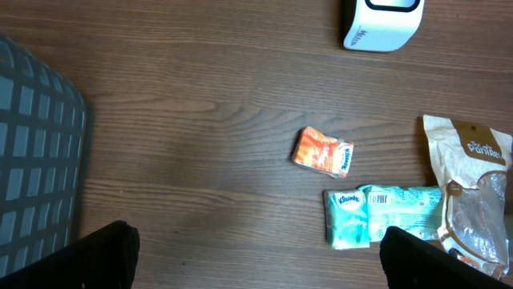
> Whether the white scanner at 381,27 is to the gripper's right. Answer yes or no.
Yes.
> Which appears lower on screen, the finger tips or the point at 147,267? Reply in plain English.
The point at 147,267 is lower in the image.
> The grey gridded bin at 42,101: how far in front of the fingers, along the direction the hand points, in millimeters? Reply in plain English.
To be level with the grey gridded bin at 42,101, the gripper must still advance 161 mm.
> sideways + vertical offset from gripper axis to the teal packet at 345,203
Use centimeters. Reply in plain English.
Aligning the claw with the teal packet at 345,203 in the gripper's frame takes 11.6 cm to the right and 14.9 cm down.
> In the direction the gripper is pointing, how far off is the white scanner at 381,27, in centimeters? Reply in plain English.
In the gripper's forward direction, the gap from the tips to the white scanner at 381,27 measures 30.5 cm.
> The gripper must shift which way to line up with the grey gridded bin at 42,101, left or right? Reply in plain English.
For alignment with the grey gridded bin at 42,101, the direction of travel is left.
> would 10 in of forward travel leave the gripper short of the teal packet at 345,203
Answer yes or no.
No.
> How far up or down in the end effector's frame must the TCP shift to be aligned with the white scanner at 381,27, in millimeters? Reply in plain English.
The gripper's vertical error to the white scanner at 381,27, expressed in its own frame, is 62 mm up.
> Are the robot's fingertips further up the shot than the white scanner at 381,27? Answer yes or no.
No.
